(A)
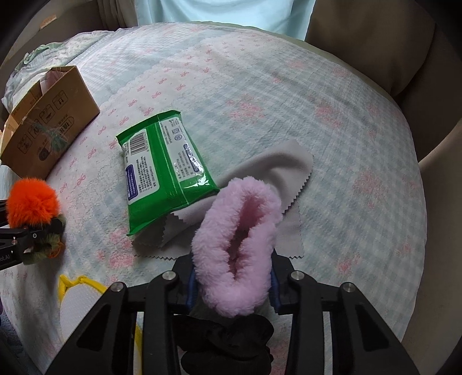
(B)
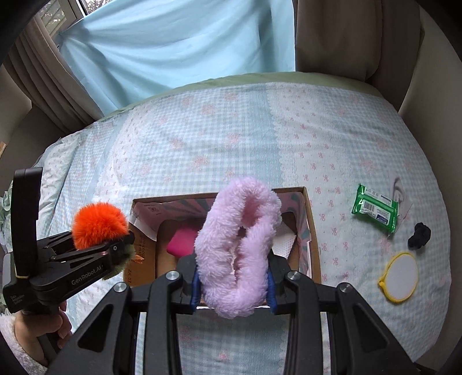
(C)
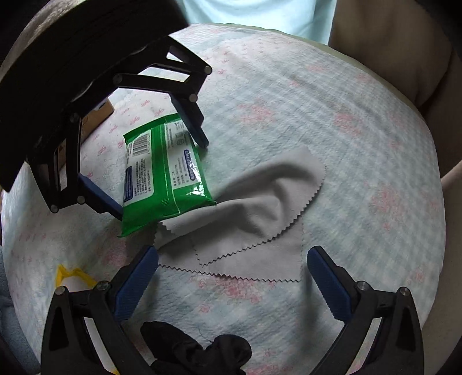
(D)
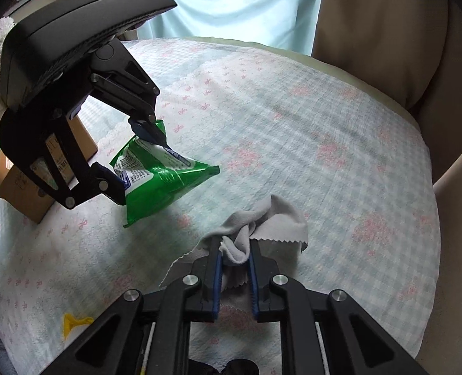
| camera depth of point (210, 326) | 12.6cm. |
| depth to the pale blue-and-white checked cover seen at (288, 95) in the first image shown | 20.3cm. |
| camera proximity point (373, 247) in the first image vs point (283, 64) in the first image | Point (373, 247) in the first image. |
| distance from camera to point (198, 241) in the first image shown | 9.0cm. |
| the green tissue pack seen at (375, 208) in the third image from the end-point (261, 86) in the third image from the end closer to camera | The green tissue pack seen at (375, 208) in the third image from the end. |
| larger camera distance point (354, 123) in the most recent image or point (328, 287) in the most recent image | Point (354, 123) in the most recent image. |
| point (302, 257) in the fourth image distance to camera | 15.4cm. |
